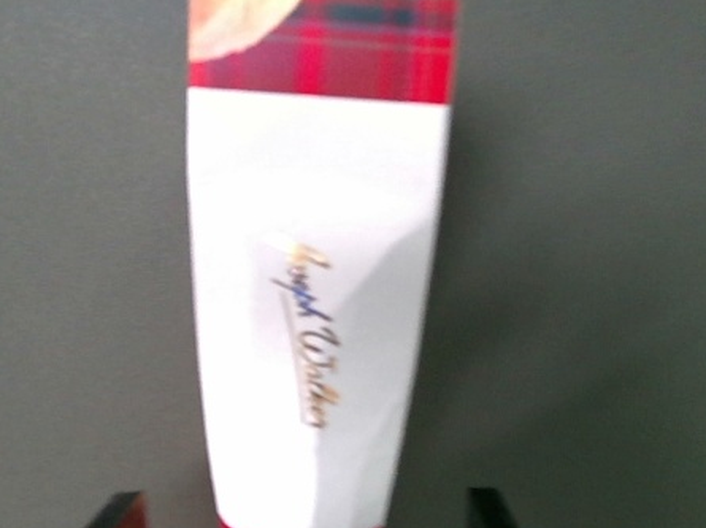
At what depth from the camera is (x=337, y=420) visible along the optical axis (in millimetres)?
109

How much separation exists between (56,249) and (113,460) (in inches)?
2.66

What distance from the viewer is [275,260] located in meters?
0.104

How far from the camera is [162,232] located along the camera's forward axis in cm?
17.3

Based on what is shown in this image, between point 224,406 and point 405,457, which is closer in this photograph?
point 224,406

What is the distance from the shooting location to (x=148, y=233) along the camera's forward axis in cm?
17.3

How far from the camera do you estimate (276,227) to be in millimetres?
103

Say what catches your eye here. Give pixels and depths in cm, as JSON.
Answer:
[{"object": "red cookie box", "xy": [316, 308], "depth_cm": 10.5}]

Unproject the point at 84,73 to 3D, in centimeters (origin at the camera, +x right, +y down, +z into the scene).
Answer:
(-7.1, -5.0, 16.4)

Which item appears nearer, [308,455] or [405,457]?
[308,455]

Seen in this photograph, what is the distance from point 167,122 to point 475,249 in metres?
0.092

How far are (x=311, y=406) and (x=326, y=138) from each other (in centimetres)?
4.6

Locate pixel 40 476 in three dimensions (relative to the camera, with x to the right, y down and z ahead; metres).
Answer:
(-0.098, 0.067, 0.188)

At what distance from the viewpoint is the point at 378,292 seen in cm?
10.6

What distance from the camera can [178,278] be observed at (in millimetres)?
176

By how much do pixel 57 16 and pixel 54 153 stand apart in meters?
0.035

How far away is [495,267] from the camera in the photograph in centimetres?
17.9

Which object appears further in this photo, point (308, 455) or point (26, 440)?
point (26, 440)
